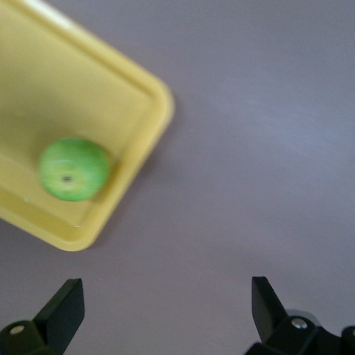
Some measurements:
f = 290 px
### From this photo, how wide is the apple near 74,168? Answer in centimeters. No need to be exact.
approx. 8 cm

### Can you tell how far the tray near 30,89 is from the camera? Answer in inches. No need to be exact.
approx. 14 in

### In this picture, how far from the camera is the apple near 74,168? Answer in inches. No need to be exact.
approx. 12 in

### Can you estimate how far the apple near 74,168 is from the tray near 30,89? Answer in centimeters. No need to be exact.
approx. 13 cm

